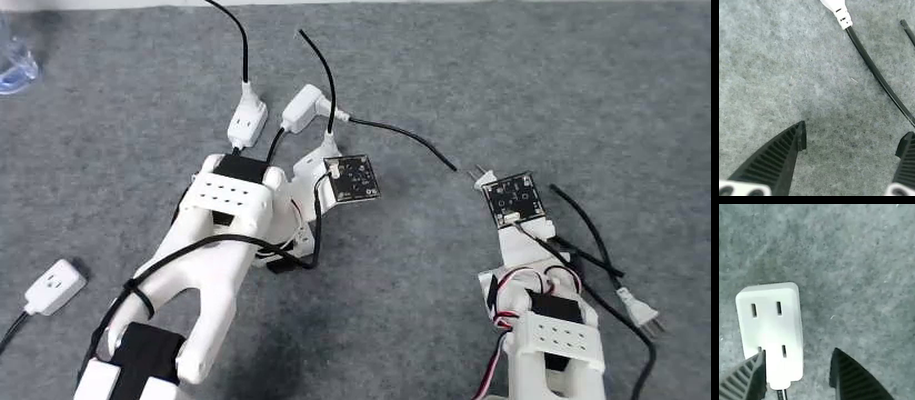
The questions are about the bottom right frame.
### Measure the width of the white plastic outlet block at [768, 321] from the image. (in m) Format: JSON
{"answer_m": 0.034}

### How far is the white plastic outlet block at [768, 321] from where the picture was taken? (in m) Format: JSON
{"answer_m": 0.143}

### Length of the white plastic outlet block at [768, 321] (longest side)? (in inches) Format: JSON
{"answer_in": 2.5}

